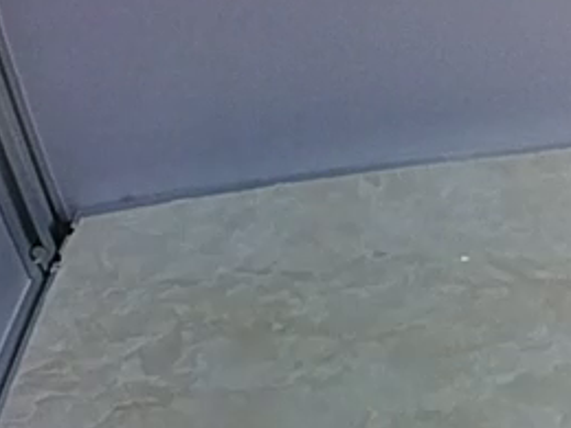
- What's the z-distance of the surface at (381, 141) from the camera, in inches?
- approximately 18.2 inches
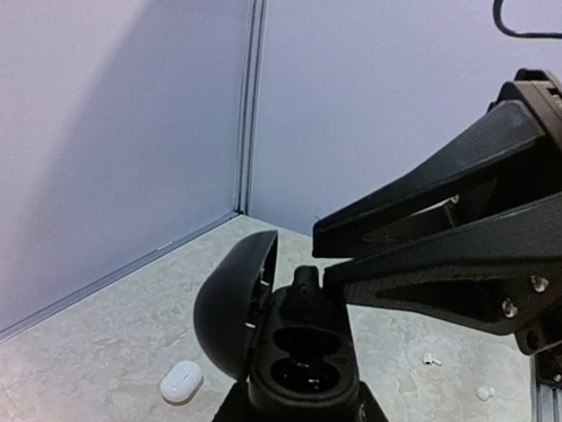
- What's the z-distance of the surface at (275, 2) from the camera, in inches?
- approximately 32.3 inches
